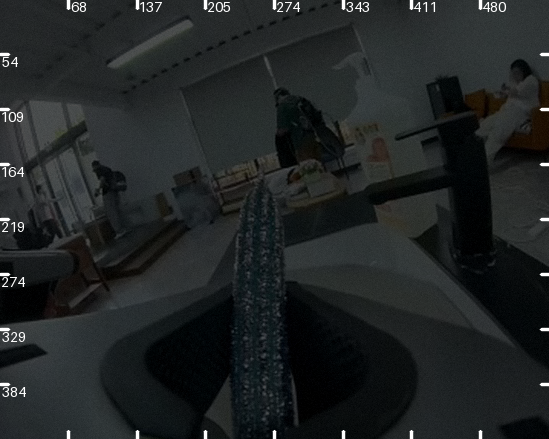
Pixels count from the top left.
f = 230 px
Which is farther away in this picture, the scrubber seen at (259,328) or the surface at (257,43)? The surface at (257,43).
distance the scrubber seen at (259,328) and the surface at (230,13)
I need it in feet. 11.8 feet.
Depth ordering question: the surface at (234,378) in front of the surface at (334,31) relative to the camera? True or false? True.
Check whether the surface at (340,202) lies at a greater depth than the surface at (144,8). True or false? False.
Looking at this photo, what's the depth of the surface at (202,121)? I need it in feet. 12.1 feet.
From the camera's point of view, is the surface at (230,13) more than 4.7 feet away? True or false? True.
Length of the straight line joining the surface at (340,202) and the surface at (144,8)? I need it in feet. 9.0 feet.
